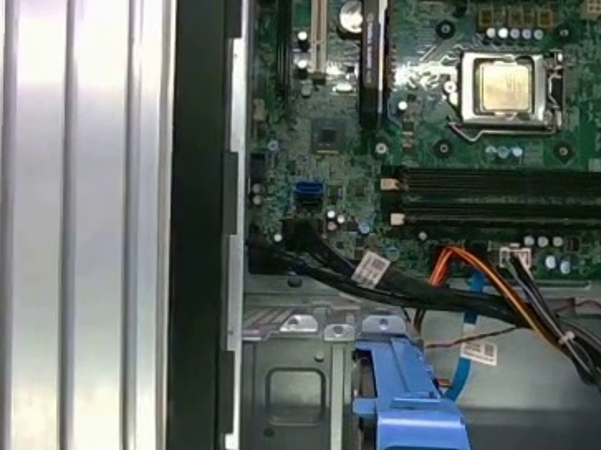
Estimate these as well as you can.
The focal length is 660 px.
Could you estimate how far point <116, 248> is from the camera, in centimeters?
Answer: Point <116, 248> sits about 43.4 centimeters away.
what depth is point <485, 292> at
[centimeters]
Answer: Roughly 36.1 centimeters from the viewpoint.
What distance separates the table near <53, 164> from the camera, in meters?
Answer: Approximately 0.441 meters.
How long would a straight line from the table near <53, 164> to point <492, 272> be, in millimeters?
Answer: About 286 millimeters.
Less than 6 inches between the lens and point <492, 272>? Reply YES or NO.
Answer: NO
